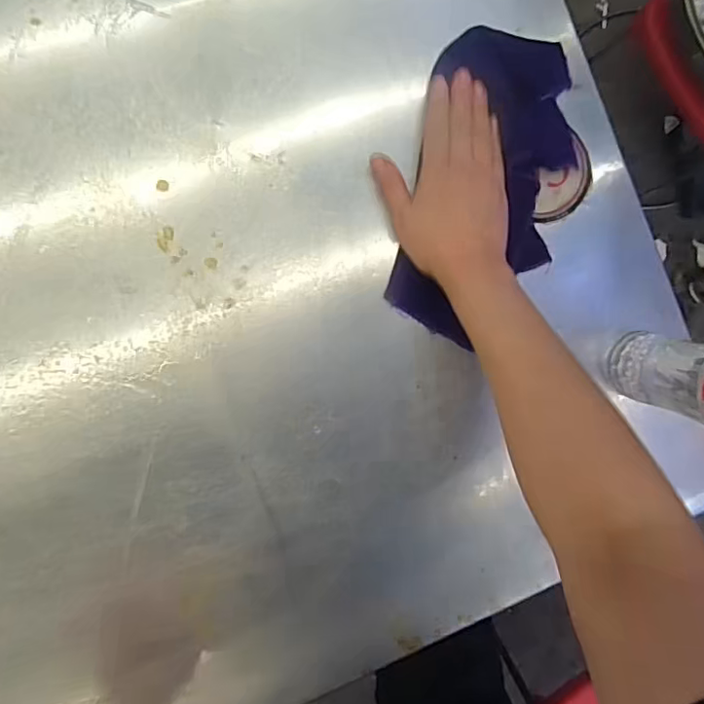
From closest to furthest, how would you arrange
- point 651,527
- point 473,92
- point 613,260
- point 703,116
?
1. point 651,527
2. point 473,92
3. point 613,260
4. point 703,116

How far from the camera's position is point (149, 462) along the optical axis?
47.8 cm

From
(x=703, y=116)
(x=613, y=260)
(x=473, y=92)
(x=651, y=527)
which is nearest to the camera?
(x=651, y=527)

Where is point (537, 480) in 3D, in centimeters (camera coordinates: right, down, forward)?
(11.5, 7.5, 33.6)

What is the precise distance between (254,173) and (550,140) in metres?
0.253

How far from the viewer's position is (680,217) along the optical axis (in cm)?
91.9

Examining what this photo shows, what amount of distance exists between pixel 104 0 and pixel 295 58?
0.153m

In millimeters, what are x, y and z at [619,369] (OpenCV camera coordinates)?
(235, 13, 463)

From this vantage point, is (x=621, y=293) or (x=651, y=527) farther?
(x=621, y=293)

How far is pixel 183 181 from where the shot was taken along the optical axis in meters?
0.450

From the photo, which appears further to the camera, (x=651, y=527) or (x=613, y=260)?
(x=613, y=260)

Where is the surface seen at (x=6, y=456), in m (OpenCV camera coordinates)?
(-0.262, 0.075, 0.471)

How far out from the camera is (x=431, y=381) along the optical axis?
47.9 cm

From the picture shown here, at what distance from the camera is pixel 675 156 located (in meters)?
0.880

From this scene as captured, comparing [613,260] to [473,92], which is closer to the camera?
[473,92]

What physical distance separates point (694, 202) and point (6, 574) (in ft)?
3.485

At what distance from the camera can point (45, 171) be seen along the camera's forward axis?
44.6cm

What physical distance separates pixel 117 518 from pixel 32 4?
409 millimetres

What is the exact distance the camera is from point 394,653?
0.499m

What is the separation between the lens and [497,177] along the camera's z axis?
1.415 feet

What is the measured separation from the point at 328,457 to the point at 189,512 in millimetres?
119

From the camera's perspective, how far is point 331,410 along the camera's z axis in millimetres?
474

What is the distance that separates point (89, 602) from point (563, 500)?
386mm
